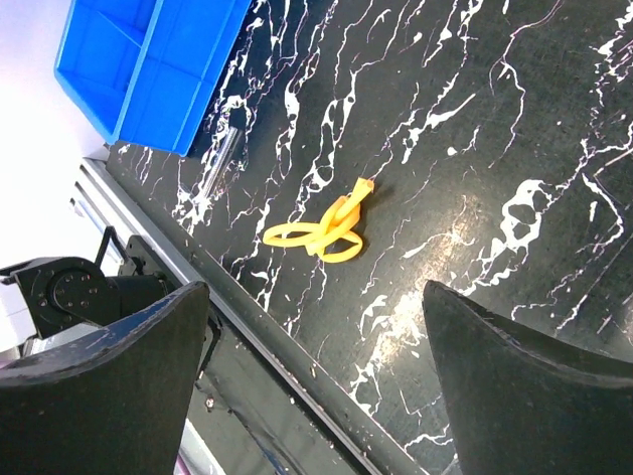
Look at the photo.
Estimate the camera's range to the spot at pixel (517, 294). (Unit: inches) Roughly 9.3 in.
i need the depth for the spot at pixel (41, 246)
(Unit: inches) It's 25.5 in away.
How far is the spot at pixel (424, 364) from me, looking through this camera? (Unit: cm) The camera is 27.0 cm from the spot at pixel (424, 364).
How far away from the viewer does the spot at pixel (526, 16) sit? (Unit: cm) I'd estimate 24.0 cm.
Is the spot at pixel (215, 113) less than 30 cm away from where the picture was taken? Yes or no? No.
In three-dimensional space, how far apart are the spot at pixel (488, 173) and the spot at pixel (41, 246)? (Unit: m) Straight line: 0.691 m.
